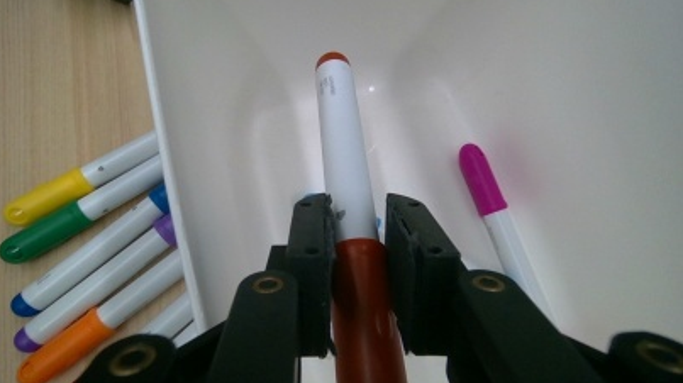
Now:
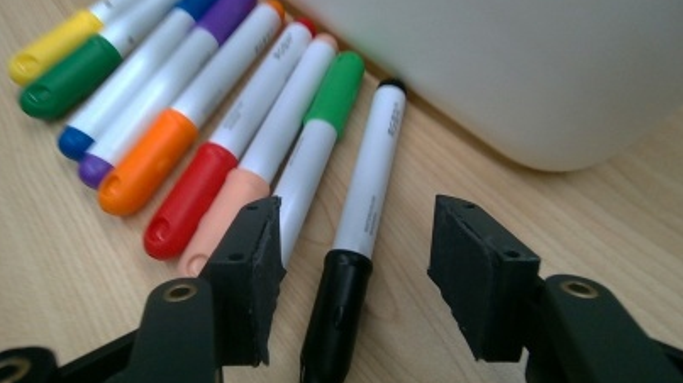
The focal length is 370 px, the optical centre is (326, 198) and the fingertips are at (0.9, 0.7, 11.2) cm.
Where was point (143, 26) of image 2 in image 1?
[118, 200]
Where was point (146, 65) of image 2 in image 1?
[98, 254]
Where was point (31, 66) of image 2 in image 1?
[18, 216]
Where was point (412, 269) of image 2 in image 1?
out of view
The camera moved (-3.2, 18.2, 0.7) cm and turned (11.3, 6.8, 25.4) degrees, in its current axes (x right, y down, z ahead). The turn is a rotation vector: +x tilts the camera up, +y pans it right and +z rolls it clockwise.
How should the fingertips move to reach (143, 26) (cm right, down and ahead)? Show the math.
In image 1: (118, 200)
Lens distortion: small
Without the rotation = (118, 200) rotated by (-11.3, -6.8, -25.4) degrees = (87, 387)
Disparity in y = 387 - 26 = 361 px
Pixels from centre = 387 - 198 = 189 px
Depth = (focal length × move down - pixels from centre × move ahead) / disparity = (370 × 18.2 - 189 × 0.7) / 361 = (6734 - 132.3) / 361 = 6601.7 / 361 = 18.3 cm
Right of the camera ≈ -9.2 cm
Down from the camera ≈ -8.6 cm
From the fingertips = (right, down, depth) - fingertips = (-9.2, -8.6, 18.3) - (0.9, 0.7, 11.2) = (-10.1, -9.3, 7.1) cm
Between the fingers? no
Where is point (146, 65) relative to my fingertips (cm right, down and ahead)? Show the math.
In image 1: (98, 254)
Lens distortion: small
Without the rotation = (98, 254) rotated by (-11.3, -6.8, -25.4) degrees = (84, 460)
Disparity in y = 460 - 65 = 395 px
Pixels from centre = 460 - 198 = 262 px
Depth = (focal length × move down - pixels from centre × move ahead) / disparity = (370 × 18.2 - 262 × 0.7) / 395 = (6734 - 183.4) / 395 = 6550.6 / 395 = 16.6 cm
Right of the camera = (x - centre x) × depth / focal length = (146 - 326) × 16.6 / 370 = -8.1 cm
Down from the camera = (y - centre y) × depth / focal length = (65 - 198) × 16.6 / 370 = -6.0 cm
From the fingertips = (right, down, depth) - fingertips = (-8.1, -6.0, 16.6) - (0.9, 0.7, 11.2) = (-9.0, -6.7, 5.4) cm
Between the fingers? no
